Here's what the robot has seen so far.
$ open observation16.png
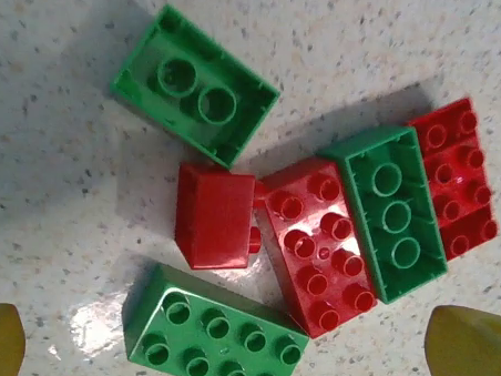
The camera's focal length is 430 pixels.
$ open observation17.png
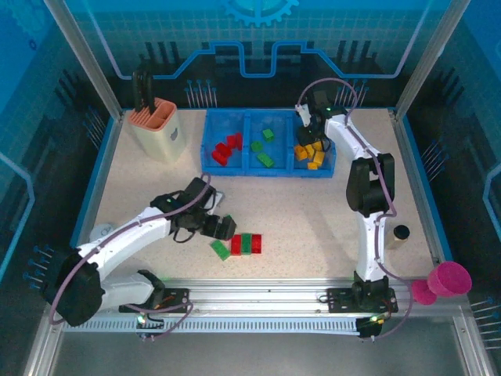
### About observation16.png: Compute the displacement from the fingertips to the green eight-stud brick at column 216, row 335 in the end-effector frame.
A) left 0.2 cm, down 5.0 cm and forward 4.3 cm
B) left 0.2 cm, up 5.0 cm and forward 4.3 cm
A

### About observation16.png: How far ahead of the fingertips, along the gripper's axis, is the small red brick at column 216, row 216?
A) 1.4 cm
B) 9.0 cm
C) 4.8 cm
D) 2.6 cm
C

